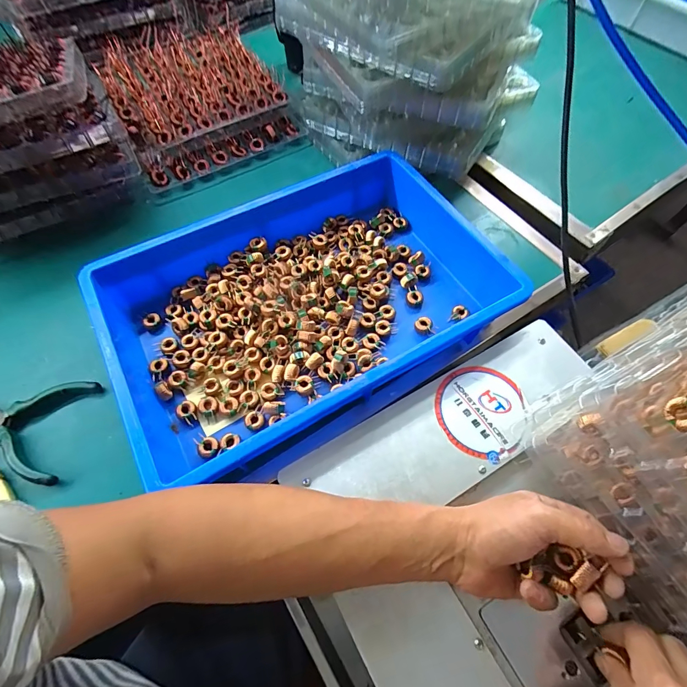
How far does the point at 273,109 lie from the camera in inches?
23.87

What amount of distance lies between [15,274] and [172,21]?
53.5 cm

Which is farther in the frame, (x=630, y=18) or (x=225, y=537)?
(x=630, y=18)

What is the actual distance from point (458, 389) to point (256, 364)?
9.04 inches

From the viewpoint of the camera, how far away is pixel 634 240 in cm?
146.2

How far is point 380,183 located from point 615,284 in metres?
1.502

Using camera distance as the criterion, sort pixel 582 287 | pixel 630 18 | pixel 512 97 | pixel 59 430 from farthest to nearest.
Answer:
pixel 582 287 > pixel 630 18 > pixel 512 97 > pixel 59 430

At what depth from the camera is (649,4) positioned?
77.4 cm

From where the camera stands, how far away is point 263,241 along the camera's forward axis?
483 millimetres

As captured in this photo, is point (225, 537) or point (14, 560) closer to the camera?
point (14, 560)

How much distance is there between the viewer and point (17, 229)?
491 millimetres

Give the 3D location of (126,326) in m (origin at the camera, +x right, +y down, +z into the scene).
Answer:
(-0.272, -0.021, 0.462)

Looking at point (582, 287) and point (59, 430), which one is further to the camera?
point (582, 287)

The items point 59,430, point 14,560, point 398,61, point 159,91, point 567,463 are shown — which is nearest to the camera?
point 14,560

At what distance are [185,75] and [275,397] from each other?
57.7 cm

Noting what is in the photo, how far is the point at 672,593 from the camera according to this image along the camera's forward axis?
0.297 meters

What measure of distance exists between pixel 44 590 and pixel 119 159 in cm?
51.0

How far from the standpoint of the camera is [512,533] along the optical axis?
269 millimetres

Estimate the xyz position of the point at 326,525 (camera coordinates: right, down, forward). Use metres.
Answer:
(-0.013, 0.140, 0.285)

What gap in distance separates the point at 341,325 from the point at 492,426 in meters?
0.205

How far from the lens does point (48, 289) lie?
0.520 metres

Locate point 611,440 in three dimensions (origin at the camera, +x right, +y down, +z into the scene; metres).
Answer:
(0.217, 0.078, 0.299)

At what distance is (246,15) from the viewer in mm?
760
